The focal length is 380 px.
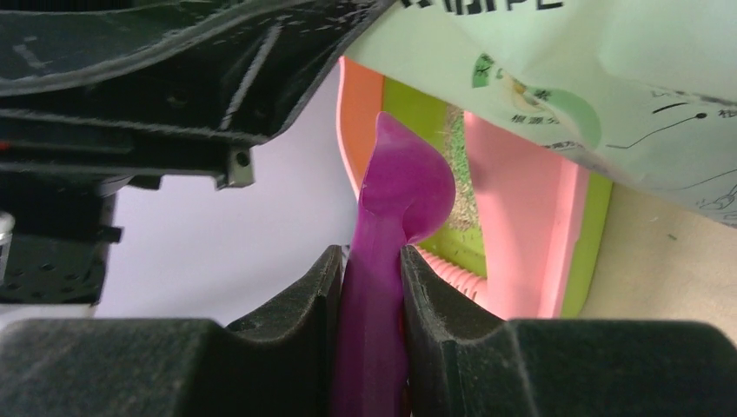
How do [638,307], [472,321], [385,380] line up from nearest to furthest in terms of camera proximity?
[472,321] < [385,380] < [638,307]

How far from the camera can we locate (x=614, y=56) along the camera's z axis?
95 millimetres

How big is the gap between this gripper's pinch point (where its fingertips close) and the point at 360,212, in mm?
21

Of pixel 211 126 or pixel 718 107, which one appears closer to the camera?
pixel 718 107

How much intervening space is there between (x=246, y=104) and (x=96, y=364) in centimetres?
12.1

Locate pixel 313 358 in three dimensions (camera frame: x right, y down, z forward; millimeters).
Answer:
(-12, 28, 73)

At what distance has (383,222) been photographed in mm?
156

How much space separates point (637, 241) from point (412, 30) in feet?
0.839

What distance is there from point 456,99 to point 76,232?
0.674ft

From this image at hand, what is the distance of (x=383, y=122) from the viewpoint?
20.9 centimetres

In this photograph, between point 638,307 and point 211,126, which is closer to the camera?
point 211,126

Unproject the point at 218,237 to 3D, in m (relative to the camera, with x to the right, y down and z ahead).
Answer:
(-0.300, 0.043, 0.718)

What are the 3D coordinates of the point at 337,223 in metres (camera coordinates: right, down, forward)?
(-0.082, 0.019, 0.816)

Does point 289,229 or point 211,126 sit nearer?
point 211,126

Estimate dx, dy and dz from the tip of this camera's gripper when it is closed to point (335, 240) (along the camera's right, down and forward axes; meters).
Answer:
(-0.087, 0.040, 0.677)

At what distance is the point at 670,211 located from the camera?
0.258 meters

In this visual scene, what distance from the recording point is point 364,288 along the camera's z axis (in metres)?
0.120

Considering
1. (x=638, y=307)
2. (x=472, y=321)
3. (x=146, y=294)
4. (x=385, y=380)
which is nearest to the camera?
(x=472, y=321)

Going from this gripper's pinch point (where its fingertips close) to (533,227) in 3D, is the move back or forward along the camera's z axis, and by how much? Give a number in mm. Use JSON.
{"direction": "forward", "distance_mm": 90}

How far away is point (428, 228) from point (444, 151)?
1.030 ft

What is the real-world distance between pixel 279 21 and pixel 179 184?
25.34 inches

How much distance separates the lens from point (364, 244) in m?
0.141

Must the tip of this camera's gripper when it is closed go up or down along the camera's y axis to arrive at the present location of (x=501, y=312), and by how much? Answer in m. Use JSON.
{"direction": "down", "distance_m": 0.054}

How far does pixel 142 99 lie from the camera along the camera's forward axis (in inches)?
4.61

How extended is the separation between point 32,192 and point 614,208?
0.376 meters

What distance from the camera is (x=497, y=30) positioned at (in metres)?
0.100

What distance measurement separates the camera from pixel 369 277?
126 millimetres
